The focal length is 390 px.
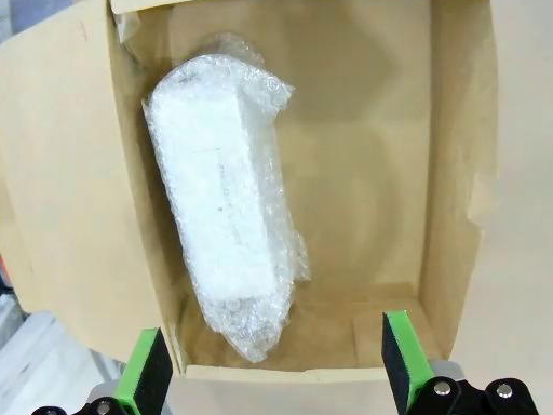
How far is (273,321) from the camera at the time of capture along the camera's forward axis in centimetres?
23.3

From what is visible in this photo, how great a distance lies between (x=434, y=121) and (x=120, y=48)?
20.3 cm

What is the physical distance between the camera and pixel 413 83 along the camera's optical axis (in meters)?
0.246

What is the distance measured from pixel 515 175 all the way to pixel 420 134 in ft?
0.287

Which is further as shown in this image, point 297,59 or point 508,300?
point 508,300

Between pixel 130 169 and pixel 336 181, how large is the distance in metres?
0.144

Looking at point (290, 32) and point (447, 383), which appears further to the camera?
point (290, 32)

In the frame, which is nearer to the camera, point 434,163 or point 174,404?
point 434,163

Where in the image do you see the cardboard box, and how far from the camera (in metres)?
(352,116), 0.259 metres

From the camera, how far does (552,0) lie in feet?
0.686

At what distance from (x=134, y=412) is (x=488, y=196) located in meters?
0.196

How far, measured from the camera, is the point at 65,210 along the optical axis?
22.4 centimetres

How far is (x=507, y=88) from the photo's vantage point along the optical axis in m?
0.241

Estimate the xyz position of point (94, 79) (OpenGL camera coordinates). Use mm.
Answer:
(-93, 66, -179)

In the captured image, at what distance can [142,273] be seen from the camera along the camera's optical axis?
218 millimetres

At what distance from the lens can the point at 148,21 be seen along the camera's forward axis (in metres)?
0.207

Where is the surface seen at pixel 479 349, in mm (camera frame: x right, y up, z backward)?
(198, -136, -331)

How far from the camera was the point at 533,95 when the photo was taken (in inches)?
9.43
